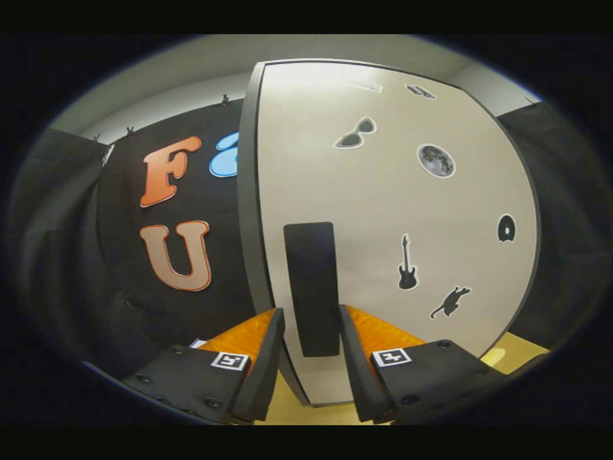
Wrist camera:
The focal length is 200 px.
**Question:** Between the point at column 172, row 352 and the point at column 134, row 245, what's the distance in mm?
**Answer:** 857 millimeters

**Question:** The point at column 181, row 365 — depth in mm?
**Answer:** 54 millimeters

**Question:** Using depth, how far is the point at column 154, row 203 from the point at column 193, row 352 in mm?
**Answer:** 786 millimeters

**Question:** depth from camera for the point at column 134, row 190
Answer in mm.
**Answer:** 574 millimeters

